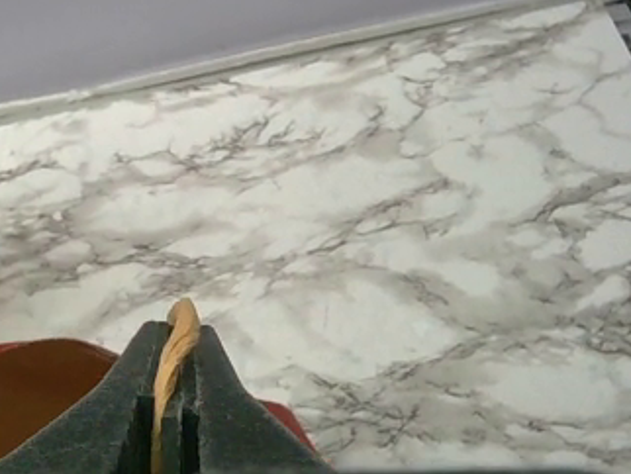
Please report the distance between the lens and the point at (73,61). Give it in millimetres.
It's roughly 777 mm from the lens.

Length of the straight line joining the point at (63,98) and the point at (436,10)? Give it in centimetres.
roughly 38.6 cm

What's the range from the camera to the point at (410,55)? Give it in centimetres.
73.3 cm.

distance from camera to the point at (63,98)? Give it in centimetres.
The depth is 78.4 cm.

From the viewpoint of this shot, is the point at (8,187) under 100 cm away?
Yes.

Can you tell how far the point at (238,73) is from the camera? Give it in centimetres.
76.1 cm or so.

